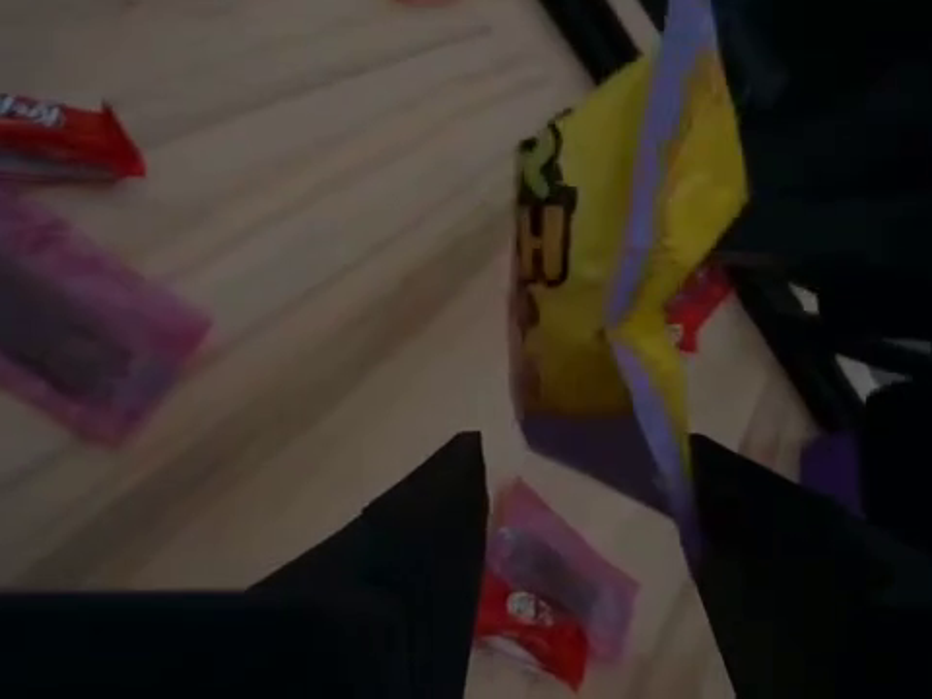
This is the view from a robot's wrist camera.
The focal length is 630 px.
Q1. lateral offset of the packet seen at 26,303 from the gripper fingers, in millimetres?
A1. left 199 millimetres

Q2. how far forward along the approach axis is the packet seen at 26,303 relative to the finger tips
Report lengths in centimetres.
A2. 12.9 centimetres

